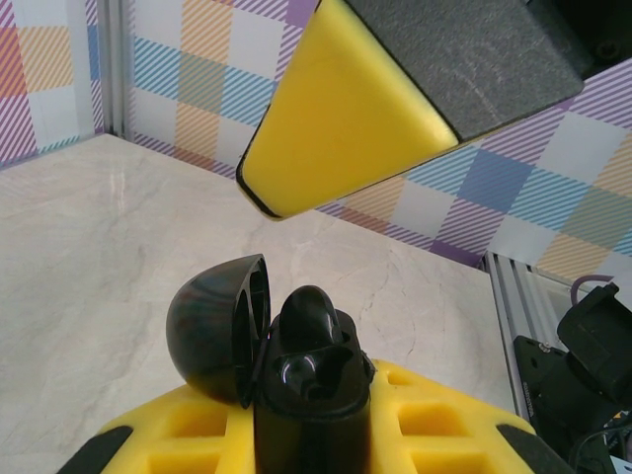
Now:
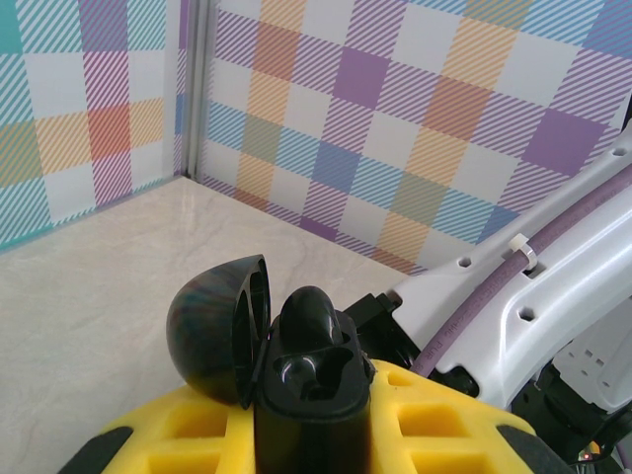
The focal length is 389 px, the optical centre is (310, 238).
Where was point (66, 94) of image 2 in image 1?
out of view
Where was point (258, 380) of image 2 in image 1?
on the gripper
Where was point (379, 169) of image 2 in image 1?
hidden
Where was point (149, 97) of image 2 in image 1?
[47, 23]
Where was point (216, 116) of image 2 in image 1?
[143, 56]
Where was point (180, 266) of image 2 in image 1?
[103, 237]
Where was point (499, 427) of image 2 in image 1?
on the gripper
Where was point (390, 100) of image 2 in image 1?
hidden
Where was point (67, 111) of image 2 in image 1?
out of view
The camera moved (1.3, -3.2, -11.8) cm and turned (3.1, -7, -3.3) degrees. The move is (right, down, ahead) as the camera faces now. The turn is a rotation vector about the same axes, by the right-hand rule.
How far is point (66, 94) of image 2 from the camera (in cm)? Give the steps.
Match in image 1: out of view, so can't triangulate
Depth by eye ~ 58.2 cm
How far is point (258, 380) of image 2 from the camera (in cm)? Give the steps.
Match in image 1: it moves with the camera, so can't triangulate
Depth by eye ~ 7.3 cm
